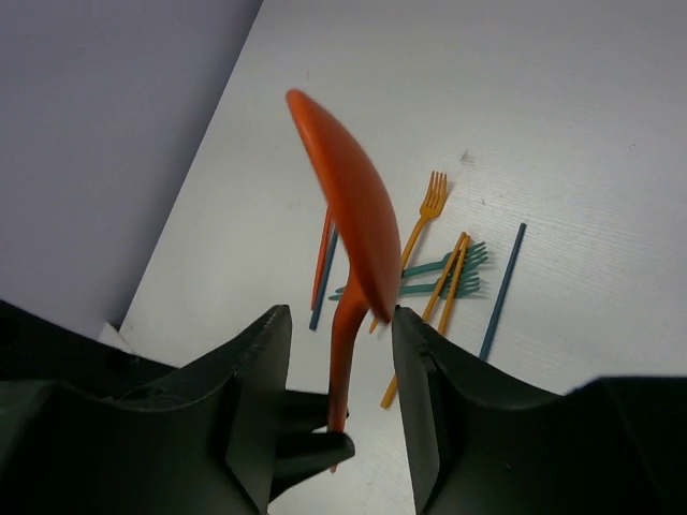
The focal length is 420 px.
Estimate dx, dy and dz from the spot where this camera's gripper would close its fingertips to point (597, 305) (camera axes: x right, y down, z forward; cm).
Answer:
(20.3, 1.8, 18.2)

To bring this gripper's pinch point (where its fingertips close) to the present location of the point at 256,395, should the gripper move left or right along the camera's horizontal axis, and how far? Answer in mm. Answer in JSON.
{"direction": "left", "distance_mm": 18}

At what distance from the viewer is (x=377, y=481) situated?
401mm

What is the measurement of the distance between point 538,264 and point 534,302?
0.03 meters

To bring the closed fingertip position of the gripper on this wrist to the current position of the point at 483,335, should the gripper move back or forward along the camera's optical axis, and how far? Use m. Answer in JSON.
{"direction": "forward", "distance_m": 0.228}

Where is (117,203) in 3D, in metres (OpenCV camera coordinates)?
(-0.375, -0.089, 0.709)

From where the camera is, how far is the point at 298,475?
146mm

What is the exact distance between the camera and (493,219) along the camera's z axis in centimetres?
39.7

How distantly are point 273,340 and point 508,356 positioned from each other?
306mm

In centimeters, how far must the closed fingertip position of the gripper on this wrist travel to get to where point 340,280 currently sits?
33.6

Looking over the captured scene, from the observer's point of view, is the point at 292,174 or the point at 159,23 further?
the point at 159,23

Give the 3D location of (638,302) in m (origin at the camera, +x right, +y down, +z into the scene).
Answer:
(0.225, 0.035, 0.316)

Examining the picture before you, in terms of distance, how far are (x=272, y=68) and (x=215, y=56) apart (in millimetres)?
146

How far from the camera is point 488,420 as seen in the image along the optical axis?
4.5cm

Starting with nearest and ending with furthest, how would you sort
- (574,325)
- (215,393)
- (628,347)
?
(215,393) < (628,347) < (574,325)

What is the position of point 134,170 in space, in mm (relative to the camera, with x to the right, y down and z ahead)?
(-346, -145, 710)

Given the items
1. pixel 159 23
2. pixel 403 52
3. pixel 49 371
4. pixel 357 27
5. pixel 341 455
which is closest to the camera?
pixel 49 371

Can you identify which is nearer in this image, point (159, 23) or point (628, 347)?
point (628, 347)

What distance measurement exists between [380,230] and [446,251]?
0.31 m

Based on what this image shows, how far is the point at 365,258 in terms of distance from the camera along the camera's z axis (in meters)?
0.11

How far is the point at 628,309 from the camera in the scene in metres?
0.32

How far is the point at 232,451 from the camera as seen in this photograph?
0.07m

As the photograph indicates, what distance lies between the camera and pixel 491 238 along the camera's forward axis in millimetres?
394

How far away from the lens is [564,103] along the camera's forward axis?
384 millimetres

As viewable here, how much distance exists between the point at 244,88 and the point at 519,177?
48.6 centimetres

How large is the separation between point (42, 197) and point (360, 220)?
0.70 m

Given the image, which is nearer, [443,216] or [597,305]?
[597,305]
